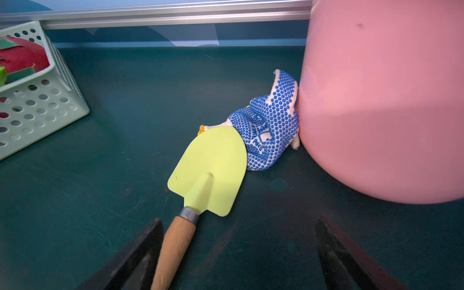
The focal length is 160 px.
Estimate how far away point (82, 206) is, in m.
0.186
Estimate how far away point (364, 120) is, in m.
0.116
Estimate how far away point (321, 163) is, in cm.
17.5
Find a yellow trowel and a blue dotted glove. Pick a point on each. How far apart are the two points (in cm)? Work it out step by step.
Yellow trowel: at (206, 176), depth ≈ 18.1 cm
Blue dotted glove: at (264, 123), depth ≈ 19.9 cm
Difference across the image ≈ 8.9 cm
Depth difference = 19.9 − 18.1 = 1.8 cm
Distance = √(difference across the image² + depth difference²) = √(8.9² + 1.8²) = 9.1 cm
